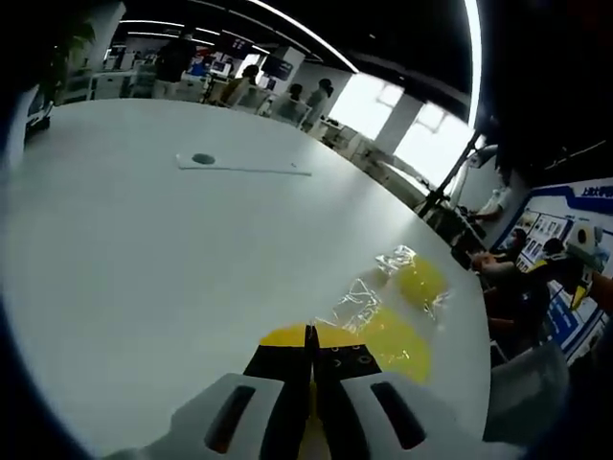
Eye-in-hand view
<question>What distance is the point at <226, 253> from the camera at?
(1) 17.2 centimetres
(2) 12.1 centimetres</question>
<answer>1</answer>
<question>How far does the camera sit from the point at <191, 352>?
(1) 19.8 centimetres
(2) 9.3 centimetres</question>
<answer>2</answer>
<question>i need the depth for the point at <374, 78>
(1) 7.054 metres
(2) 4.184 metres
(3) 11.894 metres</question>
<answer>2</answer>
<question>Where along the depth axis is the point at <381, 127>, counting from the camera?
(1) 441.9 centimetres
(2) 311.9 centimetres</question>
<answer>1</answer>
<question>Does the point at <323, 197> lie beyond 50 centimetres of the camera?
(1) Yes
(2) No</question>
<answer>2</answer>
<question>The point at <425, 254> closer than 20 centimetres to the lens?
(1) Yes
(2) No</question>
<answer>2</answer>
